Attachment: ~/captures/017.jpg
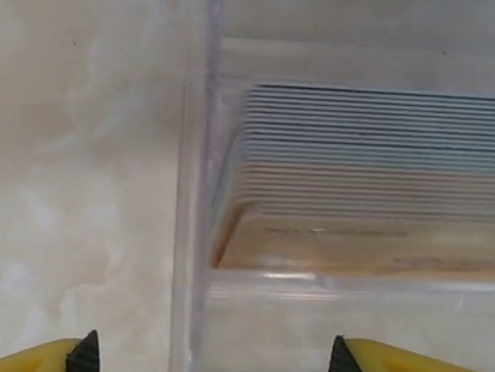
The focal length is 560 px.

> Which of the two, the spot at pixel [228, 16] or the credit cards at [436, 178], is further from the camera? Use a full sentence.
From the camera's viewpoint, the farther of the spot at pixel [228, 16] and the credit cards at [436, 178] is the spot at pixel [228, 16].
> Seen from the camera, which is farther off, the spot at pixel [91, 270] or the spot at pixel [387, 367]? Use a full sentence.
Out of the spot at pixel [91, 270] and the spot at pixel [387, 367], the one further from the camera is the spot at pixel [91, 270].
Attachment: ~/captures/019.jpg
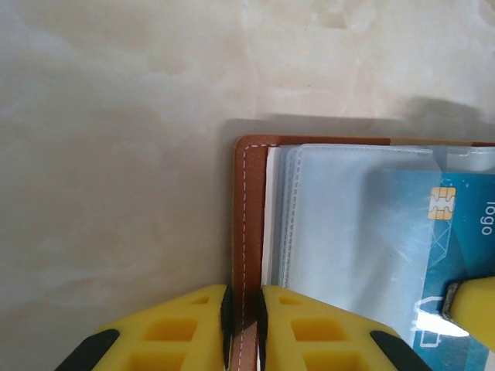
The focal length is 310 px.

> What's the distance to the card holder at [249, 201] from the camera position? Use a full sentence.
From where the picture was taken, the card holder at [249, 201] is about 8.8 cm away.
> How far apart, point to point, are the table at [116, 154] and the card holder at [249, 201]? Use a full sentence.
Between the table at [116, 154] and the card holder at [249, 201], the distance is 3.7 cm.
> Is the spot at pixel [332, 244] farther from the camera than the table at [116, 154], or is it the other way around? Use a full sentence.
Of the spot at pixel [332, 244] and the table at [116, 154], the one sitting further away is the spot at pixel [332, 244].
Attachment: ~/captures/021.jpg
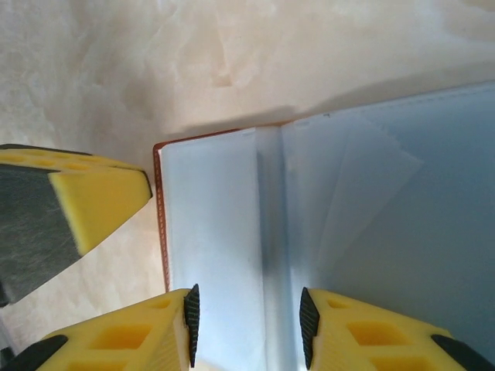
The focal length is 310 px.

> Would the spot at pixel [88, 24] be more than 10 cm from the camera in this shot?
yes
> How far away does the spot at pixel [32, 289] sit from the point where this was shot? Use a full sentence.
The z-distance from the camera to the spot at pixel [32, 289] is 11.9 cm.
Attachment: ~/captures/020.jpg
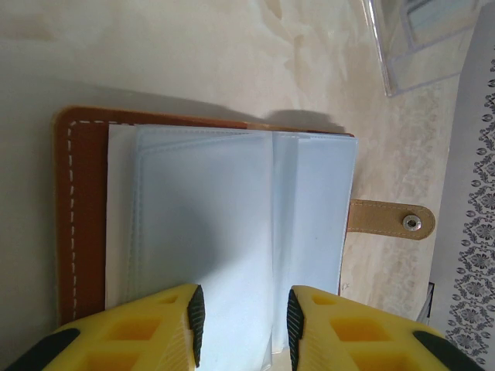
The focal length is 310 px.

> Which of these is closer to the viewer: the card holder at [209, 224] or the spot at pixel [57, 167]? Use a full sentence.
In the comparison between the card holder at [209, 224] and the spot at pixel [57, 167], the closer to the camera is the spot at pixel [57, 167].
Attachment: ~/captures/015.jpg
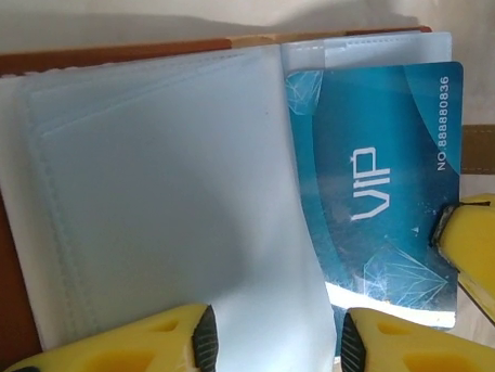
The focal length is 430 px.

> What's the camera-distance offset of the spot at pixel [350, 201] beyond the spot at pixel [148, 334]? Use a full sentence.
With the spot at pixel [148, 334] set to zero depth, the spot at pixel [350, 201] sits at 3.9 cm.
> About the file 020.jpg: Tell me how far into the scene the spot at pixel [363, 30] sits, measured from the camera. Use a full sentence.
By my estimate, the spot at pixel [363, 30] is 18.0 cm from the camera.
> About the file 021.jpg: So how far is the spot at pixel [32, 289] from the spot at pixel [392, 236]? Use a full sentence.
The segment joining the spot at pixel [32, 289] and the spot at pixel [392, 236] has a length of 13.2 cm.
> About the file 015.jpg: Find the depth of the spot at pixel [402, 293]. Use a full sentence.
The estimated depth of the spot at pixel [402, 293] from the camera is 13.2 cm.
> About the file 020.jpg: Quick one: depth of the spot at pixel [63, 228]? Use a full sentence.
The spot at pixel [63, 228] lies at roughly 6.6 cm from the camera.
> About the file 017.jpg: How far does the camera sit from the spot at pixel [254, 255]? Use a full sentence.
Seen from the camera, the spot at pixel [254, 255] lies at a depth of 10.8 cm.
